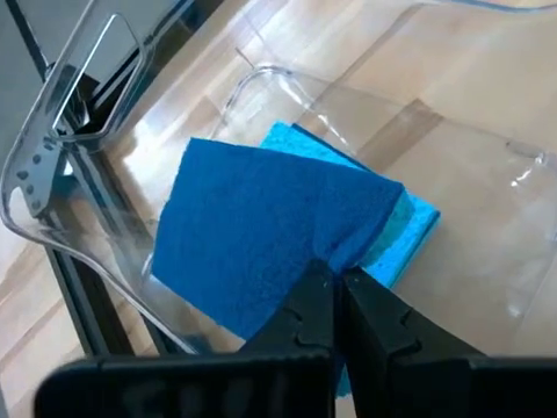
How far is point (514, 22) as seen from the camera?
0.716 ft

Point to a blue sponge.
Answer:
(261, 237)

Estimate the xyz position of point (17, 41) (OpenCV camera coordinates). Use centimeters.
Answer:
(-152.3, -98.3, 230.7)

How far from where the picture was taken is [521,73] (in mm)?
210

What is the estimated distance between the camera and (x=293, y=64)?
0.285m

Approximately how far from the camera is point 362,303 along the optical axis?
76 mm

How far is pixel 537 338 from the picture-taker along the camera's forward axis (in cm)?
17.9

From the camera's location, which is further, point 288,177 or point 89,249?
point 89,249

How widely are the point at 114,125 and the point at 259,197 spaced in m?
0.253

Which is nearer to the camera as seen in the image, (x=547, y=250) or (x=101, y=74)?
(x=547, y=250)

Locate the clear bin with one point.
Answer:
(511, 197)

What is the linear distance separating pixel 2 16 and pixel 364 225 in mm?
3115

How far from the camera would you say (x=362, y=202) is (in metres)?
0.127

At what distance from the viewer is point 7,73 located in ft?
7.479

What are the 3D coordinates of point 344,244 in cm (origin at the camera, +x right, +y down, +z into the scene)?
(2.2, 1.2, 12.6)

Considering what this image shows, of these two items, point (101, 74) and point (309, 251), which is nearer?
point (309, 251)

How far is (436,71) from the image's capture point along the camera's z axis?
0.233 meters

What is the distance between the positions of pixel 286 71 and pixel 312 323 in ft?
0.826

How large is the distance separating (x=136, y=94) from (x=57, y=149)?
0.084 m
